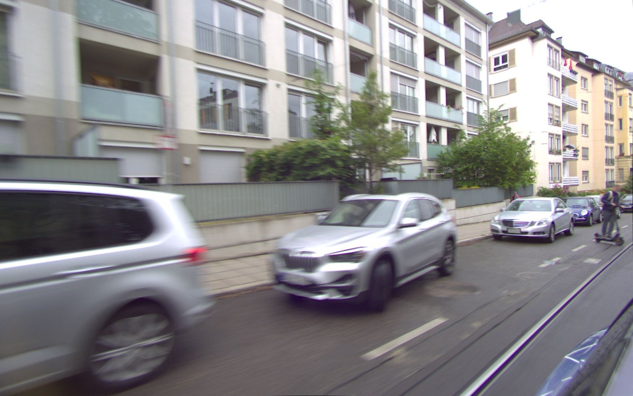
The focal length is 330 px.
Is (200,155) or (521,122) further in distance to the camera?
(521,122)

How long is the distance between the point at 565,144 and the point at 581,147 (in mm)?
1486

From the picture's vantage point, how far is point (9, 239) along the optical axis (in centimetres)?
222

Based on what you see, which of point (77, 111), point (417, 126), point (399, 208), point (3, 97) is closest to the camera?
point (399, 208)

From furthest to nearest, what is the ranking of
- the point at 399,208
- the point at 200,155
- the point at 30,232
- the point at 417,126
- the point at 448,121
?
the point at 448,121 → the point at 417,126 → the point at 200,155 → the point at 399,208 → the point at 30,232

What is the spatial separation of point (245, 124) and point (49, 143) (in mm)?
6298

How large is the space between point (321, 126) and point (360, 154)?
6.60 feet

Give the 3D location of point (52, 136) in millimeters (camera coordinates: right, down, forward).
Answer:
(-7072, -1503, 8908)

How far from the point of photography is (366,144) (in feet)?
37.7

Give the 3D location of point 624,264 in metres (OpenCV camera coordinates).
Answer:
(6.60, 1.44, 6.91)

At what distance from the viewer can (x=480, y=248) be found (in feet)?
31.6

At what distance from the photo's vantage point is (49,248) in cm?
236

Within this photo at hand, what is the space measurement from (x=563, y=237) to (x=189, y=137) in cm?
1347

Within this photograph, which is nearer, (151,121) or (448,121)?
(151,121)

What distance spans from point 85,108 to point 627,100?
6439cm

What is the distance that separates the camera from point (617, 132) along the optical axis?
142 feet

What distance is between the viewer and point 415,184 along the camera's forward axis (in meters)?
13.2

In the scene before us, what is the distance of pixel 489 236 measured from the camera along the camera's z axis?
1215 cm

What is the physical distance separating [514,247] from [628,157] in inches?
2142

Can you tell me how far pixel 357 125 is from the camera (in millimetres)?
12541

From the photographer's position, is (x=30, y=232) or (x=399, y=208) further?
(x=399, y=208)

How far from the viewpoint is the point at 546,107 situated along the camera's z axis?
31.1 meters

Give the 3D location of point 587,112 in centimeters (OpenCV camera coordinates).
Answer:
(3386, -970, 4030)
